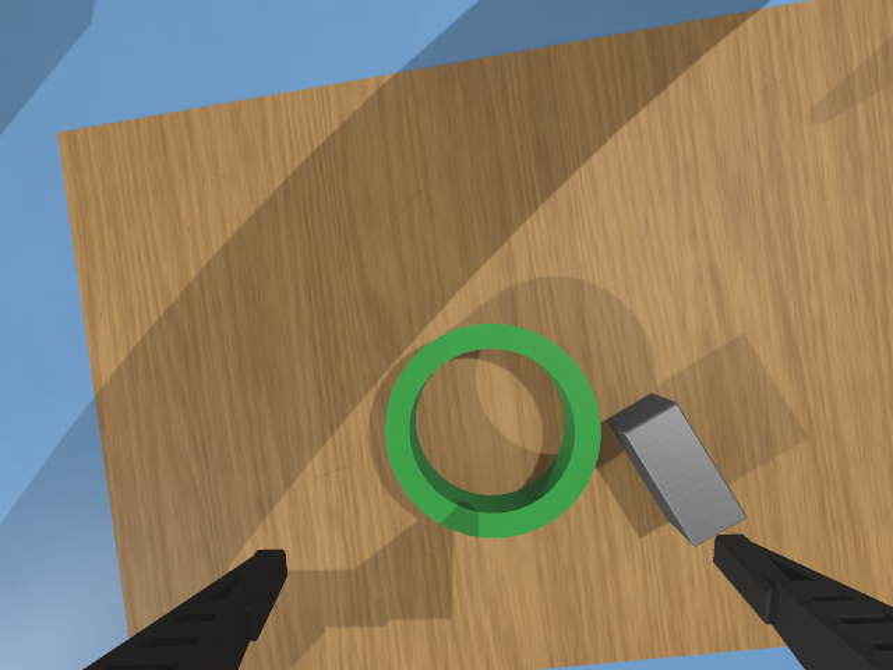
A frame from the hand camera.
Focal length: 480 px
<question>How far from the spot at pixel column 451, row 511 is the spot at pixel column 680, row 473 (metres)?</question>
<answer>0.10</answer>
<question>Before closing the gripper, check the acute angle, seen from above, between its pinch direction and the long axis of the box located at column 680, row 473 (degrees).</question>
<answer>61</answer>
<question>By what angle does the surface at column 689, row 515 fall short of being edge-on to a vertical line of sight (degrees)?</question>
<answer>90</answer>
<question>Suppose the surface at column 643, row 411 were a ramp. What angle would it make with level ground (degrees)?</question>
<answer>90</answer>
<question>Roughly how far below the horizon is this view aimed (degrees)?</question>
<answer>86</answer>
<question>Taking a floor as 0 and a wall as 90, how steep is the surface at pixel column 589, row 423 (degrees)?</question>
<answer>0</answer>
